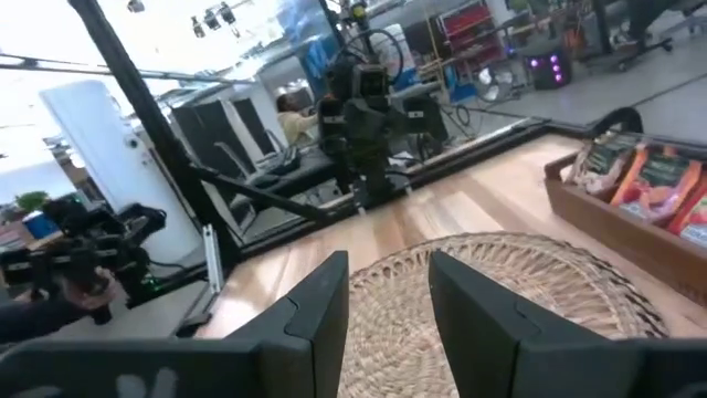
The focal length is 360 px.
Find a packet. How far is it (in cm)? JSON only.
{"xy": [661, 178], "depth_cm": 32.6}
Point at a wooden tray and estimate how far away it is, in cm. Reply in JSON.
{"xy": [674, 259], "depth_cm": 28.3}
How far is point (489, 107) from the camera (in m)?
4.418
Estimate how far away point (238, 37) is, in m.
4.210
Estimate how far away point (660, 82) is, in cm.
299.9
